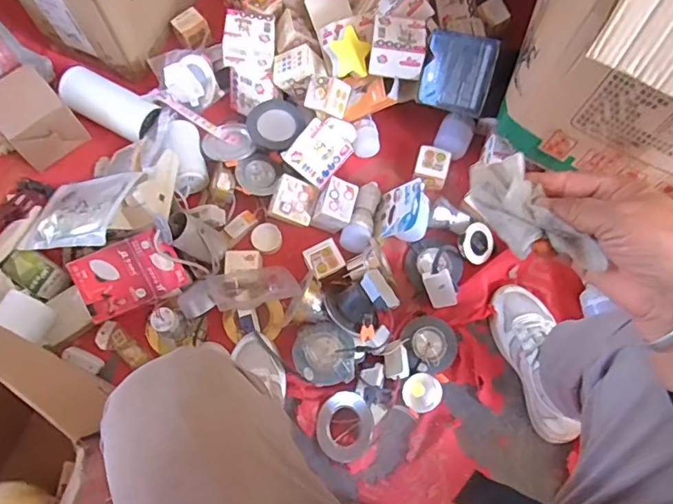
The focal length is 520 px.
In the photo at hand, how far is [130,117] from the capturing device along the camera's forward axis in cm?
93.5

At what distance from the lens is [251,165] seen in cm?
90.0

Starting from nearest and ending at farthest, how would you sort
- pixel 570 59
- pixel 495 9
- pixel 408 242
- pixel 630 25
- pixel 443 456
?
pixel 630 25 → pixel 570 59 → pixel 443 456 → pixel 408 242 → pixel 495 9

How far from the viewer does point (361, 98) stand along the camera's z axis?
0.89 m

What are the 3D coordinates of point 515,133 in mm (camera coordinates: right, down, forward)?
(262, -172, 772)

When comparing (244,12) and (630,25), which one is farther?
(244,12)

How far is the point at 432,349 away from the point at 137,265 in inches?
18.76

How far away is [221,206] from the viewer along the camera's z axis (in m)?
0.89

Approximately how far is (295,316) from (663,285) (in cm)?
54.7

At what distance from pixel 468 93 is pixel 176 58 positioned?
1.688 ft

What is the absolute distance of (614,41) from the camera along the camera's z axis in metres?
0.54

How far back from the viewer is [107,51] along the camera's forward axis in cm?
93.8

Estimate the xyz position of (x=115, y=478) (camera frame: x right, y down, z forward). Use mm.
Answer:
(-149, 153, 342)

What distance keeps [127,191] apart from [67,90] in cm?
27.0

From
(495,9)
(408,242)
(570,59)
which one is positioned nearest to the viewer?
(570,59)

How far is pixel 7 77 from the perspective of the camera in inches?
35.59

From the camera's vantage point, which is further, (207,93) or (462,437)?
(207,93)

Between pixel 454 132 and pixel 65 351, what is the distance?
736 mm

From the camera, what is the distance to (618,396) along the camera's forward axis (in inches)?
16.60

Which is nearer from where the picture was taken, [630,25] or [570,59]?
[630,25]

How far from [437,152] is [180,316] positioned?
1.674 ft

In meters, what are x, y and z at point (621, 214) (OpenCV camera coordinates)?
(0.172, -0.022, 0.314)

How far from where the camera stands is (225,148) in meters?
0.90
